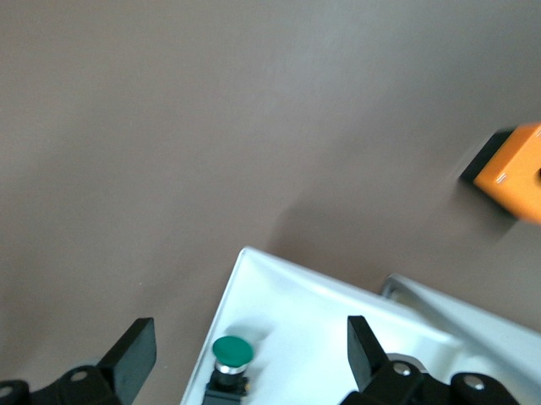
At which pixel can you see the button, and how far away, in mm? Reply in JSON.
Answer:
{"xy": [232, 354], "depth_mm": 287}

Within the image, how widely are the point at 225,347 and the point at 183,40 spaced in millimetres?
324

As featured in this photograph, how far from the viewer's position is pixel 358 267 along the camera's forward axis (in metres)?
0.394

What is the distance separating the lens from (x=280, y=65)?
0.366m

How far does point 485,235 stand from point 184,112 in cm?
38.3

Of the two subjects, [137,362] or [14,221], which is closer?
[137,362]

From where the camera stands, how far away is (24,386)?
0.100m

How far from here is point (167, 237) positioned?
1.265ft

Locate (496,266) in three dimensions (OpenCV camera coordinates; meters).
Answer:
(0.273, 0.076, 0.395)

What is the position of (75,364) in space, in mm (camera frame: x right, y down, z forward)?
(-245, 201, 404)

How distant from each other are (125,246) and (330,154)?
0.265 metres

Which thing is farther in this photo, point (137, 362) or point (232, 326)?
point (232, 326)

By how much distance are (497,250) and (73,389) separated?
0.444 m

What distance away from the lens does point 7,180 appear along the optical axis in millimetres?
376

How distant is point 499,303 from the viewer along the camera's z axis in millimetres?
400

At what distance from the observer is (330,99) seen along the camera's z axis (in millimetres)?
371

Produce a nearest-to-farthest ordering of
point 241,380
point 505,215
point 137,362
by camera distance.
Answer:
point 137,362 < point 241,380 < point 505,215

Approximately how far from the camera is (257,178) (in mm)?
380
